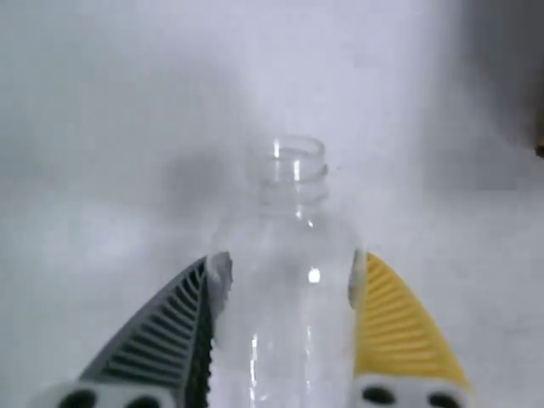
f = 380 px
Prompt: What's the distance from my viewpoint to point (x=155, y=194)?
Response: 13.5 cm

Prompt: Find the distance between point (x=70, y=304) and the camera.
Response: 14.9 cm

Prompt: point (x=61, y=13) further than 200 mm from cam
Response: no

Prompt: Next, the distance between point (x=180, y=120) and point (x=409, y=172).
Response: 8.0 cm

